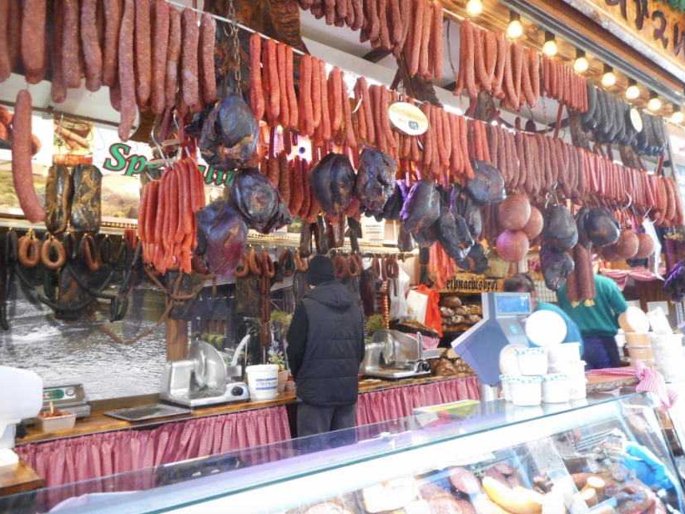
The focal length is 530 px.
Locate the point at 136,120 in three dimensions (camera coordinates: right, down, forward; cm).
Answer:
(-158, -104, 406)

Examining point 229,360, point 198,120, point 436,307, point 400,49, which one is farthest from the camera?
point 436,307

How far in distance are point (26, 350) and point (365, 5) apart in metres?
4.52

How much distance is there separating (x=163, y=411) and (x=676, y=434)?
3672 millimetres

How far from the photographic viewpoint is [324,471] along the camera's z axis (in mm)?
1543

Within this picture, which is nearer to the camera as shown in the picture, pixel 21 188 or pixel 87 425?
pixel 21 188

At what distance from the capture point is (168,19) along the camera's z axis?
2.11 meters

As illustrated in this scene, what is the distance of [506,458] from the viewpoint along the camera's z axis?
208 centimetres

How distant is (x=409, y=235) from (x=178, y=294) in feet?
8.60

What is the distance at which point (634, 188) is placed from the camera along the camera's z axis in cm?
447

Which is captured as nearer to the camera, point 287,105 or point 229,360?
point 287,105

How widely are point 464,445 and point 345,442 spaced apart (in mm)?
429

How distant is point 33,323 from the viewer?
5.17 m

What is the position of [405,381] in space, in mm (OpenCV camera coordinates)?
(689, 1356, 5760)

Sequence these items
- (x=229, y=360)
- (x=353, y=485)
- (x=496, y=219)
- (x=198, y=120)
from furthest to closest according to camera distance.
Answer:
(x=229, y=360) > (x=496, y=219) > (x=198, y=120) > (x=353, y=485)

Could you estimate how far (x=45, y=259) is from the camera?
4.66 metres

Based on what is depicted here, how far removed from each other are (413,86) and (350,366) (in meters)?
2.28

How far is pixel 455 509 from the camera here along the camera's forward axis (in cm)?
181

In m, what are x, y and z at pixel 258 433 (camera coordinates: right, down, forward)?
(-0.73, 1.53, 4.61)

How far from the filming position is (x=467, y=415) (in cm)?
226

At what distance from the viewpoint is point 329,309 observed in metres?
4.40

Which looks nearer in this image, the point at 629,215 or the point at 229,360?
the point at 629,215

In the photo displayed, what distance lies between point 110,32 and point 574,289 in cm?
378
